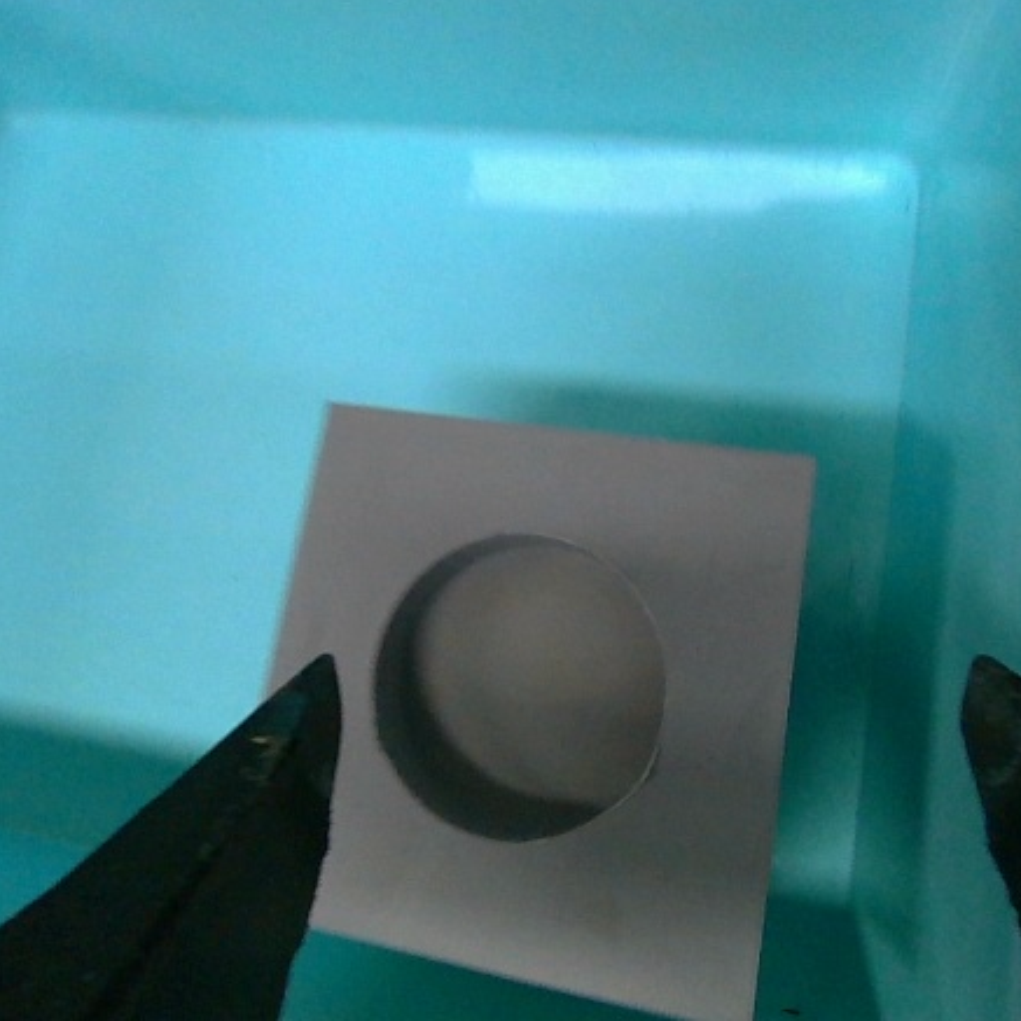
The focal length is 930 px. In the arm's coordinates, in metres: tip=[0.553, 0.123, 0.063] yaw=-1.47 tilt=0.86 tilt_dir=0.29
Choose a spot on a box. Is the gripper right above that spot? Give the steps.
Box: pixel (174, 178)
Spot straight below the gripper: (675, 713)
Error right in the image: about -0.160 m
Error up in the image: about 0.168 m
Image right, in the arm's axes = (cos(yaw), sin(yaw)) = (cos(-1.47), sin(-1.47)) = (0.101, -0.995)
Image up, in the arm's axes = (-sin(yaw), cos(yaw)) = (0.995, 0.101)
Move = error right * image right + error up * image up = -0.160 * (0.101, -0.995) + 0.168 * (0.995, 0.101) = (0.151, 0.176) m
Target = tip + move = (0.553, 0.123) + (0.151, 0.176) = (0.704, 0.299) m
Distance to move = sqrt(0.151^2 + 0.176^2) = 0.232 m
Lined up (within 0.02 m)? 0.232 >= 0.02, so no
